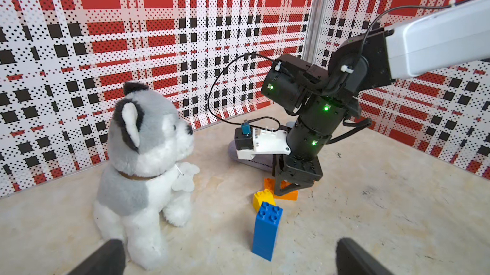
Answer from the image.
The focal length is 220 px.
(1) If this photo were printed on thin paper and held up to a light, would the small yellow brick near (264, 193) look to the right or left of the plush dog when seen from the back?
Solution: left
(2) For a narrow frame that holds only half the photo, right or left, which half should go in so the plush dog is excluded?
Solution: right
